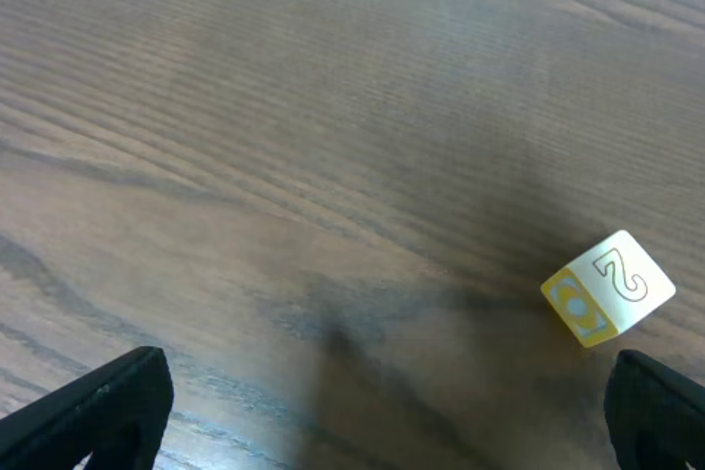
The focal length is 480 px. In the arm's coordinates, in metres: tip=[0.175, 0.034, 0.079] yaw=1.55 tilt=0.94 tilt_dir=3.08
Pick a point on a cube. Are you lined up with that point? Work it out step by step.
Cube: at (611, 286)
Where the gripper would land if lowered vertically: (366, 411)
Error right in the picture ≈ 0.086 m
Error up in the picture ≈ 0.040 m
Picture right, in the arm's axes = (cos(yaw), sin(yaw)) = (cos(1.55), sin(1.55)) = (0.021, 1.000)
Picture up, in the arm's axes = (-sin(yaw), cos(yaw)) = (-1.000, 0.021)
Move = error right × picture right + error up × picture up = 0.086 × (0.021, 1.000) + 0.040 × (-1.000, 0.021) = (-0.038, 0.087) m
Target = tip + move = (0.175, 0.034) + (-0.038, 0.087) = (0.137, 0.121) m
Distance to move = √((-0.038)² + 0.087²) = 0.095 m
Lined up (within 0.02 m)? 0.095 ≥ 0.02, so no
